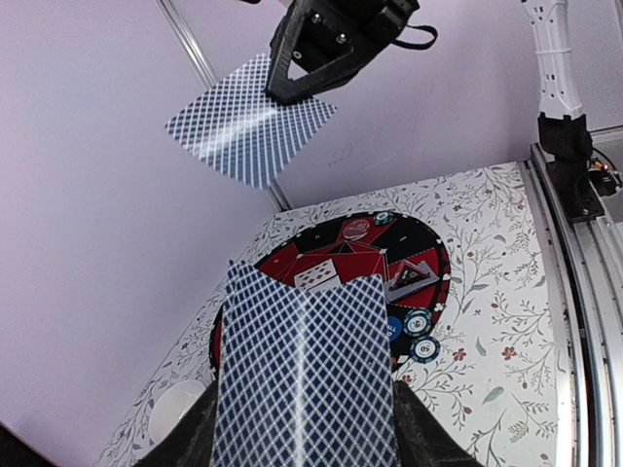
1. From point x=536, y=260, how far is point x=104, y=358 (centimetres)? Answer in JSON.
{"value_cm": 76.9}
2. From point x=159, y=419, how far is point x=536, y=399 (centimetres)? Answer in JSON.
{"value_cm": 50.6}
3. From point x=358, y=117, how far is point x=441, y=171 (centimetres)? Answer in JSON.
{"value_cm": 24.7}
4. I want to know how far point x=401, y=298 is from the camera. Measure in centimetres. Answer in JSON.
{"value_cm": 48.5}
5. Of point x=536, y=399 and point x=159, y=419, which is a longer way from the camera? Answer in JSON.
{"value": "point x=159, y=419"}
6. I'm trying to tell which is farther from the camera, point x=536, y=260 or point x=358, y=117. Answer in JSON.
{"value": "point x=358, y=117"}
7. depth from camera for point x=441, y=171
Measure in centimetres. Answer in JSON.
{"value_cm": 77.9}
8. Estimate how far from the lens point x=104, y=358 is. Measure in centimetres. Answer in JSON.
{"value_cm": 52.8}
